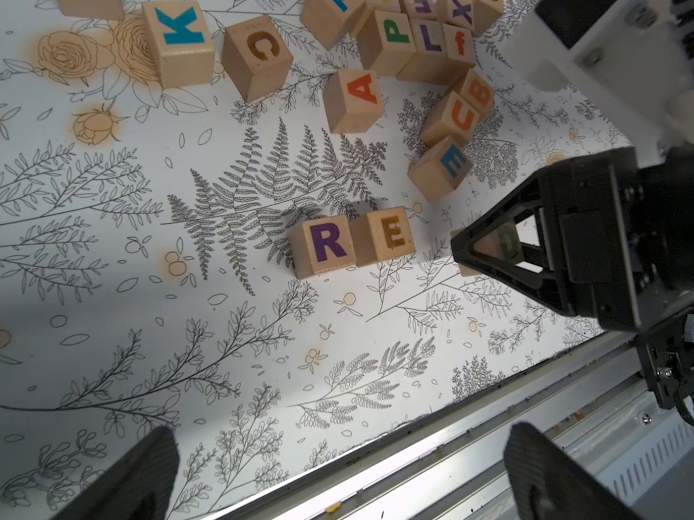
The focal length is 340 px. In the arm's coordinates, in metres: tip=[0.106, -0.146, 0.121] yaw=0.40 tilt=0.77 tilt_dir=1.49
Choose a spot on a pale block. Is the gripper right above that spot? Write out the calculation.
Pale block: at (179, 39)
Where the gripper would land: (257, 377)
Error right in the image ≈ -0.055 m
Error up in the image ≈ 0.168 m
Image right, in the arm's axes = (cos(yaw), sin(yaw)) = (cos(0.40), sin(0.40)) = (0.921, 0.389)
Image up, in the arm's axes = (-sin(yaw), cos(yaw)) = (-0.389, 0.921)
Move = error right × image right + error up × image up = -0.055 × (0.921, 0.389) + 0.168 × (-0.389, 0.921) = (-0.116, 0.133) m
Target = tip + move = (0.106, -0.146) + (-0.116, 0.133) = (-0.010, -0.013) m
Distance to move = √((-0.116)² + 0.133²) = 0.176 m
Lined up (within 0.02 m)? 0.176 ≥ 0.02, so no
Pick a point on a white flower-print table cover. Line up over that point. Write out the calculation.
White flower-print table cover: at (78, 301)
Where the gripper would land: (257, 377)
Error right in the image ≈ -0.090 m
Error up in the image ≈ 0.039 m
Image right, in the arm's axes = (cos(yaw), sin(yaw)) = (cos(0.40), sin(0.40)) = (0.921, 0.389)
Image up, in the arm's axes = (-sin(yaw), cos(yaw)) = (-0.389, 0.921)
Move = error right × image right + error up × image up = -0.090 × (0.921, 0.389) + 0.039 × (-0.389, 0.921) = (-0.098, 0.001) m
Target = tip + move = (0.106, -0.146) + (-0.098, 0.001) = (0.008, -0.145) m
Distance to move = √((-0.098)² + 0.001²) = 0.098 m
Lined up to begin with (within 0.02 m)? 0.098 ≥ 0.02, so no
